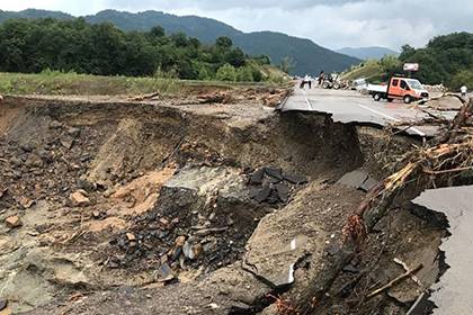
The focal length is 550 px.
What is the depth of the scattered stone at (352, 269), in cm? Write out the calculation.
Edge pixels: (343, 267), (360, 270)
Real span ≈ 21.5 cm
Span in pixels = sqrt((360 - 343)^2 + (270 - 267)^2) = 17 px
Depth = focal length * real span / span in pixels = 550 * 21.5 / 17 = 695.6 cm
